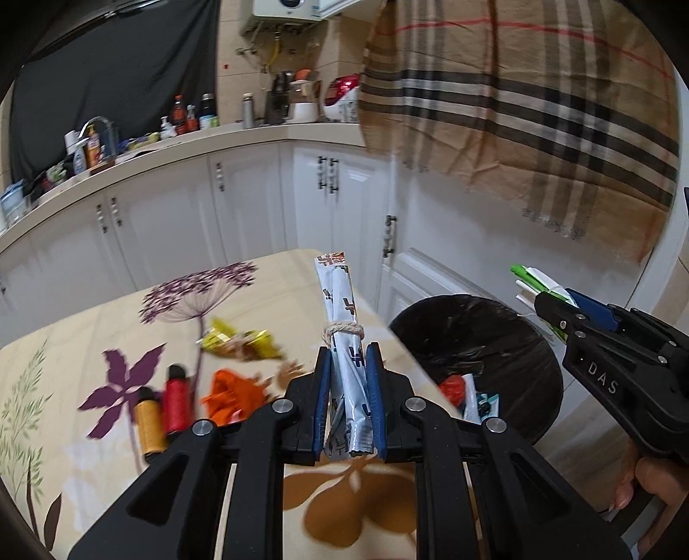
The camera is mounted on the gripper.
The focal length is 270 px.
Is distance camera to the red cylinder at (177,400) smaller than 30 cm? Format: JSON
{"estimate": true}
Estimate the distance that separates the yellow crumpled wrapper at (240,342) and the orange crumpled wrapper at (233,392). Answer in cm. Roughly is fine. Format: JSON
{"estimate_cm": 6}
What distance separates the yellow-orange cylinder at (149,424) from pixel (313,266), in cm? Roughly is fine. Format: JSON
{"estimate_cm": 26}
I need the actual distance from the plaid cloth at (538,107) to the long silver-white packet at (344,302), not the on-screen one. Answer in cm. Roughly is fine. Format: JSON
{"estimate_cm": 38}
How far away from the viewer does the yellow-orange cylinder at (149,424) sit, in cm? Roughly is fine. Format: JSON
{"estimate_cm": 13}
which of the yellow crumpled wrapper at (240,342) and the long silver-white packet at (344,302) does the camera see from farther away
Format: JSON
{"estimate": "yellow crumpled wrapper"}
